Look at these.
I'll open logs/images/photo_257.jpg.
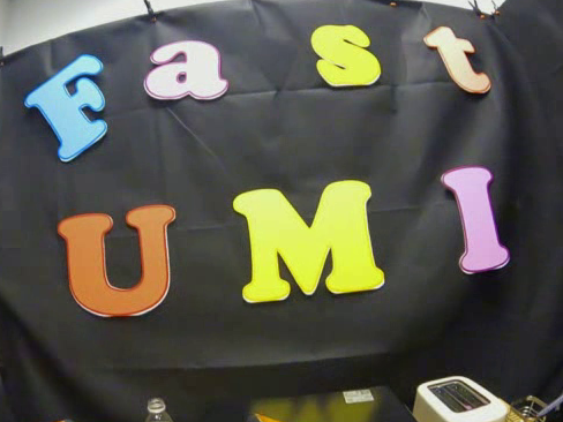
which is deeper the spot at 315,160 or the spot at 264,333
The spot at 315,160.
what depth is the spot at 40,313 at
72.4 cm.
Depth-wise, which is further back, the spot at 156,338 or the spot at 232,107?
The spot at 232,107.
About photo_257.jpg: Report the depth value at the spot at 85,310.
76.3 cm.
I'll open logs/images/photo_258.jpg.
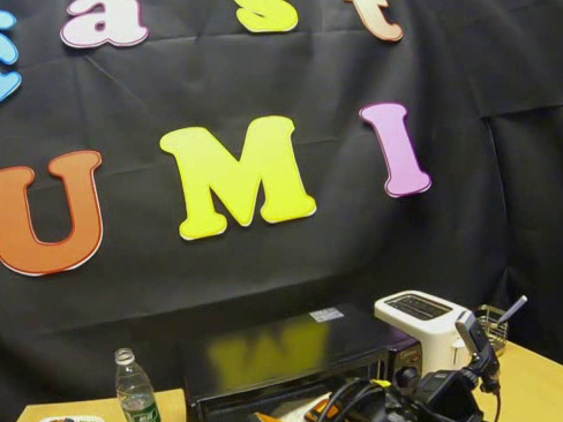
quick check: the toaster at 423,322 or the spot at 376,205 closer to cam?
The toaster at 423,322.
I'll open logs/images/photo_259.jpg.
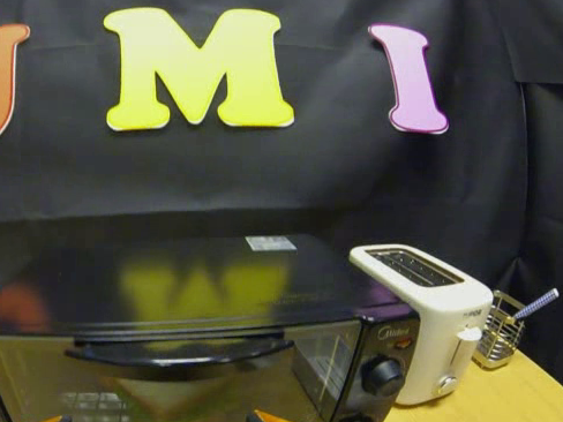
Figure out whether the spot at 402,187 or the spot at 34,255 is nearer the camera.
The spot at 34,255.
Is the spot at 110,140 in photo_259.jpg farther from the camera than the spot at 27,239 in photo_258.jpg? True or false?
False.
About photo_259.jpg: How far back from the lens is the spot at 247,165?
64.9 cm.
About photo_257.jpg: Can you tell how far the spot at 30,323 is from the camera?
70.3 cm.
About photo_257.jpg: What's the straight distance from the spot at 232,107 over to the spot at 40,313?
77.8 cm.
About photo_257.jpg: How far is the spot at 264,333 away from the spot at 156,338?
25.5 cm.
